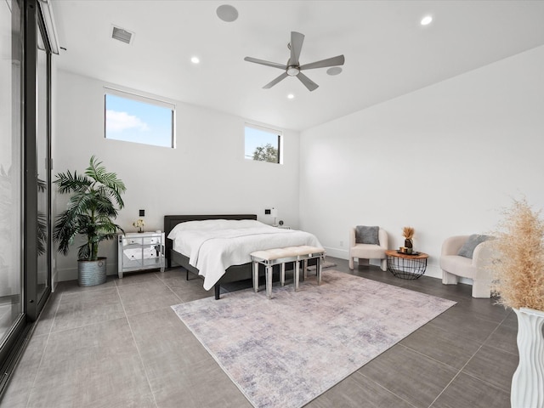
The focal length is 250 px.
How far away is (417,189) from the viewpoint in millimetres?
4594

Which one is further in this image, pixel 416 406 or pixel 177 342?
pixel 177 342

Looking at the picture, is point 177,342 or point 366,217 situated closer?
point 177,342

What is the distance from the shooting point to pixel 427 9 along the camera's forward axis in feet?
8.72

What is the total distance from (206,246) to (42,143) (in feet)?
7.46

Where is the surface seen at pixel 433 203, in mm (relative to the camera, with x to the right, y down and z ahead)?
(2806, -7, 4363)

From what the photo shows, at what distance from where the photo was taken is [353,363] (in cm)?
190

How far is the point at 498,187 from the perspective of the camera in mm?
3680

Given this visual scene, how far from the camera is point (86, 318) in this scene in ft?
8.56

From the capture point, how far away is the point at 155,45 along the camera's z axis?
130 inches

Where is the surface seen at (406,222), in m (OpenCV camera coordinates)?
(2.53, 0.34, 4.72)

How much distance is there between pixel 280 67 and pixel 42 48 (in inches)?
110

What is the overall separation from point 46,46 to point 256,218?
449 cm

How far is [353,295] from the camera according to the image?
3.36 m

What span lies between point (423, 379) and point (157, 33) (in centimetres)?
429

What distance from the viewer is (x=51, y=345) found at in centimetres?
209

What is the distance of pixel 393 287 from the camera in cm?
372

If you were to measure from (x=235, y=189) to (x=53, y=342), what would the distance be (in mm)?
4141

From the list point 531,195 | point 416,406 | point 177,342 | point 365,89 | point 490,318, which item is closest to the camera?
point 416,406

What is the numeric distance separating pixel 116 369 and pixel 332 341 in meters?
1.69

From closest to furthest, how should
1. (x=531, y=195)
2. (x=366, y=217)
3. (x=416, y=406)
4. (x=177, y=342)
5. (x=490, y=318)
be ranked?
1. (x=416, y=406)
2. (x=177, y=342)
3. (x=490, y=318)
4. (x=531, y=195)
5. (x=366, y=217)

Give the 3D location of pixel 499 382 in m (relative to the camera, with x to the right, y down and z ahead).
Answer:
(1.53, 1.20, 1.70)

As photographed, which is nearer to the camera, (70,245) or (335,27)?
(335,27)
